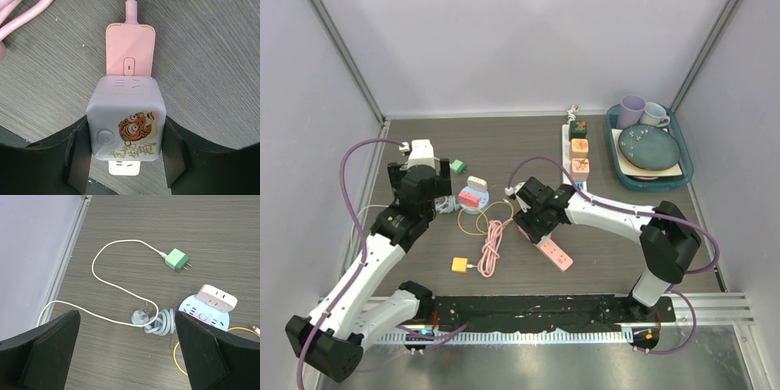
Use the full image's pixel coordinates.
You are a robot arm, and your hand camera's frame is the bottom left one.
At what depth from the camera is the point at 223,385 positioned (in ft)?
0.246

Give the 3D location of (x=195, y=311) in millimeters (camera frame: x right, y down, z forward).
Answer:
(135, 39, 337)

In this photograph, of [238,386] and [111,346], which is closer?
[238,386]

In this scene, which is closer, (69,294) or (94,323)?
(94,323)

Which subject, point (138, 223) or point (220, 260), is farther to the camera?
point (138, 223)

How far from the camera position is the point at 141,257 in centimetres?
43.7

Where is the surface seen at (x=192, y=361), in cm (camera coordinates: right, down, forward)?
(4.2, 4.6, 10.9)

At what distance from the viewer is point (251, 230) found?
1.337 ft

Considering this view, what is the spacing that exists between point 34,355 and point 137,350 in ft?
0.996

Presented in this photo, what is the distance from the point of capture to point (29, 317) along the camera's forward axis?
0.452 metres

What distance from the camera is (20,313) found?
42.4cm

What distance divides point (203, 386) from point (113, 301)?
1.078 ft

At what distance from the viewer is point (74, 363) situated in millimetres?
376

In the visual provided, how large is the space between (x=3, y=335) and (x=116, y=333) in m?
0.267

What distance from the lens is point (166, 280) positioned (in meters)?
0.403

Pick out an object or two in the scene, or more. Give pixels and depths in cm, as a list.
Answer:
- green plug (178, 260): 38.5 cm

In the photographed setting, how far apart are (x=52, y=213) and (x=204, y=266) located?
1.466 feet

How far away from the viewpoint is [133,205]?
50.6 cm
